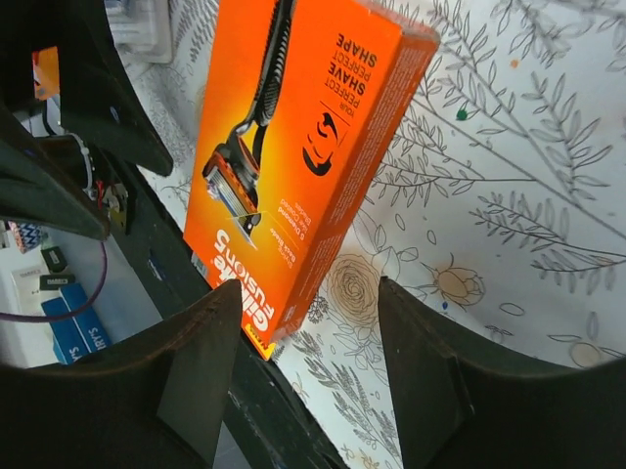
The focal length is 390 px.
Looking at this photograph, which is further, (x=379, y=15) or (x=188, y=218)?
(x=188, y=218)

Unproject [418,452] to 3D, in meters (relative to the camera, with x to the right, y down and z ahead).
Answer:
(0.025, 0.052, 0.092)

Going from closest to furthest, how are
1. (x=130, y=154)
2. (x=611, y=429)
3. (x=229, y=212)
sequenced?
(x=611, y=429) → (x=229, y=212) → (x=130, y=154)

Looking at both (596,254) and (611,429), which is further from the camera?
(596,254)

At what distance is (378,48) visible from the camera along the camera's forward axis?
125 mm

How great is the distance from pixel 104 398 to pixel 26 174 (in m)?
0.163

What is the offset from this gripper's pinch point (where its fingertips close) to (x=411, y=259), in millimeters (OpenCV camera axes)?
(44, -10, 17)

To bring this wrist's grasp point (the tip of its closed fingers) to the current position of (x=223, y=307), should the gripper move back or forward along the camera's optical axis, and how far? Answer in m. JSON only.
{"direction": "back", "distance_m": 0.033}

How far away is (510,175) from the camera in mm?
128

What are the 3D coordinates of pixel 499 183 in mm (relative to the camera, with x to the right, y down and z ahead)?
(64, -19, 132)

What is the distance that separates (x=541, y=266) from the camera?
0.129 meters

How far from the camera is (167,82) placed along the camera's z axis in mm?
277

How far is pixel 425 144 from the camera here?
14.8 cm

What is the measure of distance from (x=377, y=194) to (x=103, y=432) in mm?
137

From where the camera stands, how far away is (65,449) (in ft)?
0.161

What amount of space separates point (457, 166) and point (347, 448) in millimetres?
186

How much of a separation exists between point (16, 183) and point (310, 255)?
0.456 feet

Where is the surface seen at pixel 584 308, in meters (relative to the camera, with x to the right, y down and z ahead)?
(0.088, 0.022, 0.123)

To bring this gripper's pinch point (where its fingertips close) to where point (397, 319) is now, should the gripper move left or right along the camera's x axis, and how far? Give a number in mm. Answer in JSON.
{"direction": "right", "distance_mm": 26}

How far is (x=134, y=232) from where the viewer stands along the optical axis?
0.416 m

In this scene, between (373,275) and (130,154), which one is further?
(130,154)

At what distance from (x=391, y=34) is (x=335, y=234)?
8.9 centimetres

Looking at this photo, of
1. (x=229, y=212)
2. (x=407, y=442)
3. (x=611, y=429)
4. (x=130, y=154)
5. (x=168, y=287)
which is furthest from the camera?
(x=168, y=287)

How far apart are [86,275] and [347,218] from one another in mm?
633

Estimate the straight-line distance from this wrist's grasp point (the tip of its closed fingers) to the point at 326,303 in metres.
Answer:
0.068

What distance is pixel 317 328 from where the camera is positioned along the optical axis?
22.6 centimetres

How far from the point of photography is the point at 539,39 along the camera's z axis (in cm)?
11.3
